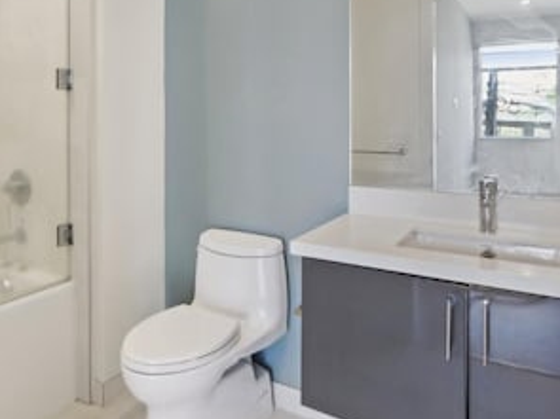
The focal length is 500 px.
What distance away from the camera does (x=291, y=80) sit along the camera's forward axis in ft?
6.80

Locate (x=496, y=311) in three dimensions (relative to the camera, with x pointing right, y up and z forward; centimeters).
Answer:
(53, -24, 141)

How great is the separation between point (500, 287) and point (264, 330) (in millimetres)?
951

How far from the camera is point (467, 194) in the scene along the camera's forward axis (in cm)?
190

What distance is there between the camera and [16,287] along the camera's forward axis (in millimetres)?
2077

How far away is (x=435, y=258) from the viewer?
1.48 meters

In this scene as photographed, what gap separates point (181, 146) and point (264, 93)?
0.52 m

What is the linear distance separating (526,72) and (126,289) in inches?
71.7

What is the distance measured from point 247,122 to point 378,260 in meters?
0.95

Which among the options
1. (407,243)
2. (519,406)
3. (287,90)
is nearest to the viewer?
(519,406)

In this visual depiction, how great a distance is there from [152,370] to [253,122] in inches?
42.8

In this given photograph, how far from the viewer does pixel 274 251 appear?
2107mm

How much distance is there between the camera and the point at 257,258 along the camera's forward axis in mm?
2081

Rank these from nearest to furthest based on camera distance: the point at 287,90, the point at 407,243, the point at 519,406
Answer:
the point at 519,406 → the point at 407,243 → the point at 287,90

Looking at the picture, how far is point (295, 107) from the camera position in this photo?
209cm

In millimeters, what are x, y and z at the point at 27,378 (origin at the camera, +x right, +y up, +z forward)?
(-1021, -665, 1983)

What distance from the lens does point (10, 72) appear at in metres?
2.10

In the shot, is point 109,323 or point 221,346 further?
point 109,323

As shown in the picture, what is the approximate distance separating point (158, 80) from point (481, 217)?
1509 mm

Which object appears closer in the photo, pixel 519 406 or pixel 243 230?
pixel 519 406

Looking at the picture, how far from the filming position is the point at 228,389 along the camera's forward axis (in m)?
2.01

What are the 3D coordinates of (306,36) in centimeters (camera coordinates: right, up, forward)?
(10, 73, 202)

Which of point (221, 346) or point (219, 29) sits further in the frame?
point (219, 29)
